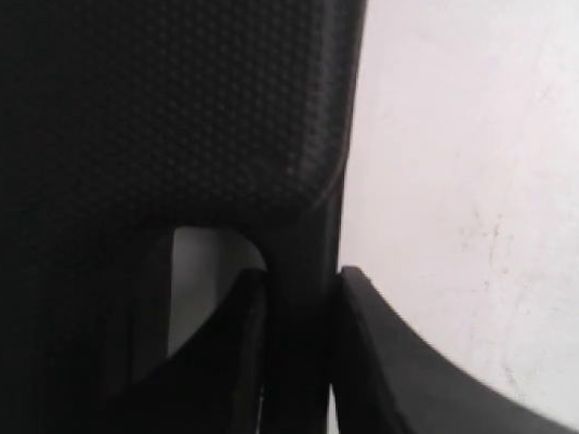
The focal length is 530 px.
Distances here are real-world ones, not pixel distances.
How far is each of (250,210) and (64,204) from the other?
0.03 metres

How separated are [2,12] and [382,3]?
0.08 metres

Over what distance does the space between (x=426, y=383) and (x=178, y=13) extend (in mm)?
61

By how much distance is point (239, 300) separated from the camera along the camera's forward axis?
100mm

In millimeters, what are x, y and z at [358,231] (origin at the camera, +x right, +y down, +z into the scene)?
(18, 4, 136)

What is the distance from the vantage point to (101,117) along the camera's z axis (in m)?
0.08

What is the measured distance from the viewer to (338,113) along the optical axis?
7.9 cm

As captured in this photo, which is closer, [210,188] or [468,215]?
[210,188]

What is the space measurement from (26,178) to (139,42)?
0.03 meters

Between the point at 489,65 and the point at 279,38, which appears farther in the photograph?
the point at 489,65

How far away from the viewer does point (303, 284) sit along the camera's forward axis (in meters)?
0.10

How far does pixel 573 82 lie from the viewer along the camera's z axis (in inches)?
4.93

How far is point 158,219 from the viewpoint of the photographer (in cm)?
8.2

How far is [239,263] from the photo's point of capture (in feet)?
0.46

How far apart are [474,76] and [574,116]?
2.6 centimetres

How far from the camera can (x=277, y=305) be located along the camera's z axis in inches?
3.92

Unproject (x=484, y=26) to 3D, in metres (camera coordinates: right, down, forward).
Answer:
(0.046, -0.045, 0.123)

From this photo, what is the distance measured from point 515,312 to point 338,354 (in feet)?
0.25

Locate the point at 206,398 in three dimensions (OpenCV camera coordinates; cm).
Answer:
(-1.0, 2.2, 6.7)

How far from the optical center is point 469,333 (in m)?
0.14
